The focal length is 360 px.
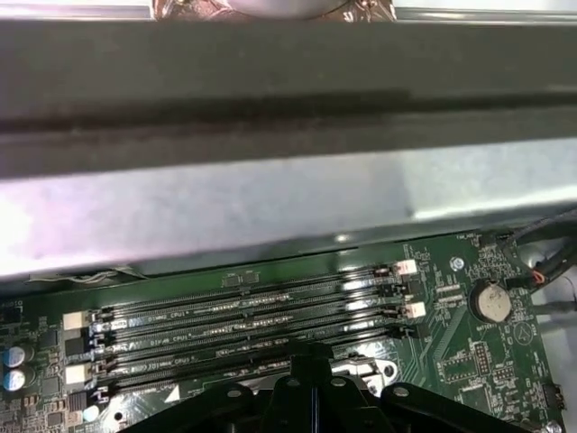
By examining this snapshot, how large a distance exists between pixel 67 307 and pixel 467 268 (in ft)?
0.674

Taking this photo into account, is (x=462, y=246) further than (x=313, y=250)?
Yes

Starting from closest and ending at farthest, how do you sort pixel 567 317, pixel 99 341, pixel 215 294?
pixel 99 341
pixel 215 294
pixel 567 317

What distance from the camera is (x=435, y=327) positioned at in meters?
0.191

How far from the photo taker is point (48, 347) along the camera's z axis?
0.154m

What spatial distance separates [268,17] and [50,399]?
9.18 inches

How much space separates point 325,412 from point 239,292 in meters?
0.084

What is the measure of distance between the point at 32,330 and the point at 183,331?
0.064 metres

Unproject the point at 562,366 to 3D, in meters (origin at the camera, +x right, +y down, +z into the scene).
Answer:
(0.169, 0.089, 0.217)

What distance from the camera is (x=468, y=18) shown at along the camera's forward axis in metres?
0.268

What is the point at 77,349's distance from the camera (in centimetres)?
14.1

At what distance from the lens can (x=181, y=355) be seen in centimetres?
16.2

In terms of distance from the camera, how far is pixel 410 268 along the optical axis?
0.572ft

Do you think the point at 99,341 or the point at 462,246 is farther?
the point at 462,246

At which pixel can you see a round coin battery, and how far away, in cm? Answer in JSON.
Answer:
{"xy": [491, 302], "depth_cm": 19.3}

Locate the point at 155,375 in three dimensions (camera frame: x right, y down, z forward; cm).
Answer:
(-5.9, 6.9, 15.9)

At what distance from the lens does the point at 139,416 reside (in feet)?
0.507

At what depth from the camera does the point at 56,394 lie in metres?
0.151
